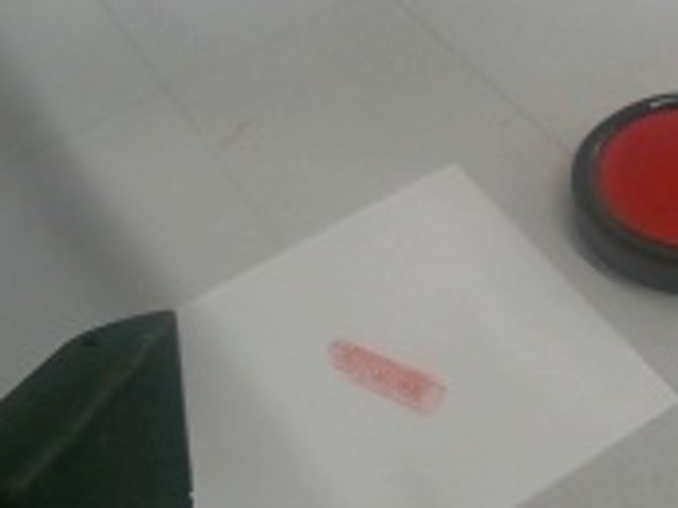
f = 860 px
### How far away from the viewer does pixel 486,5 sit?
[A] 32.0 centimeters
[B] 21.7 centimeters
A

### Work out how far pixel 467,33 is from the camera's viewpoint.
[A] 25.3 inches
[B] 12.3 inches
B

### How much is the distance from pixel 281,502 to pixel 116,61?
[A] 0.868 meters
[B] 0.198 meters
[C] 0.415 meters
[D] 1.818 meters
B

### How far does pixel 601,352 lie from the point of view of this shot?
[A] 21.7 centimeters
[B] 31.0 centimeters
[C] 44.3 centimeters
A

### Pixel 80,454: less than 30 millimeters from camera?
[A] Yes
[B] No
B

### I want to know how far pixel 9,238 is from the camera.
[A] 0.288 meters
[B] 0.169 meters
A

